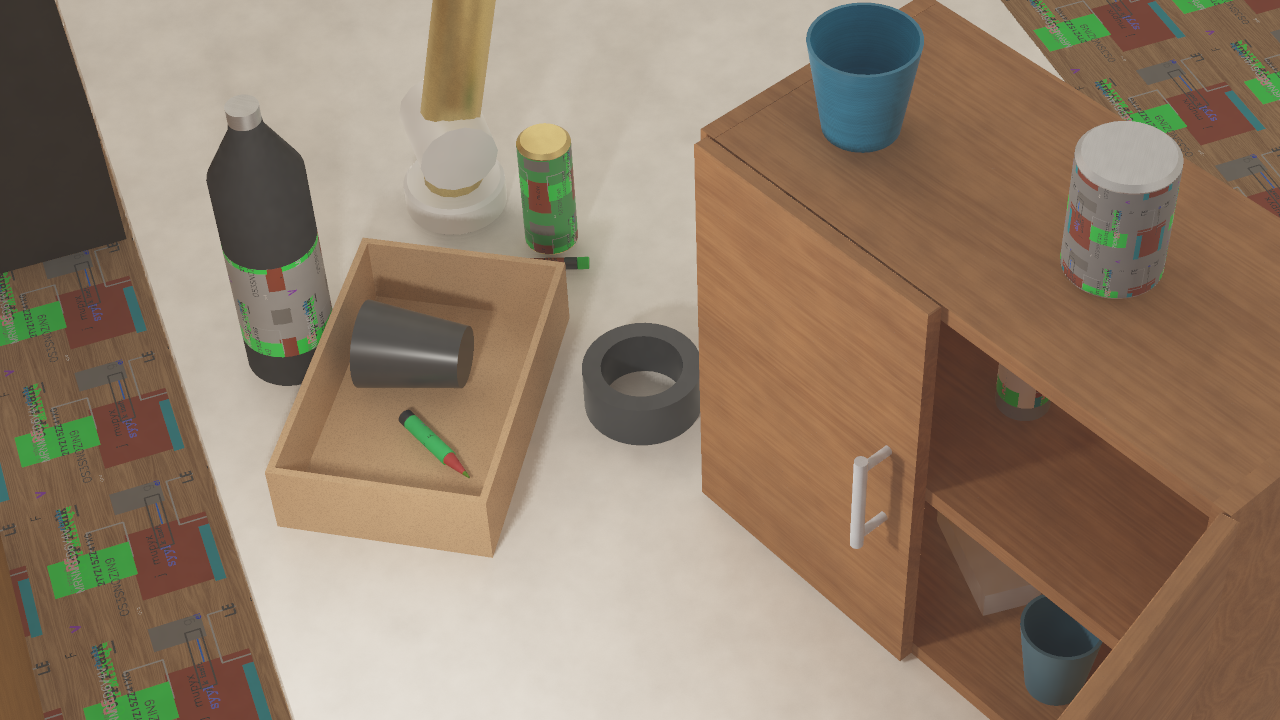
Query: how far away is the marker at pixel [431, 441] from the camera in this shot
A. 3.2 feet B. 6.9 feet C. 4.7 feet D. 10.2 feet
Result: B.
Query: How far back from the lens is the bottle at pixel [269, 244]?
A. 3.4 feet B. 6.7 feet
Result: B.
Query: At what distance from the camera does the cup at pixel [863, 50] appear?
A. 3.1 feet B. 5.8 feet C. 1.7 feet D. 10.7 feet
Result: B.
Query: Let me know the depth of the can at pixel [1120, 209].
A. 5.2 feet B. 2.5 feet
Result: A.
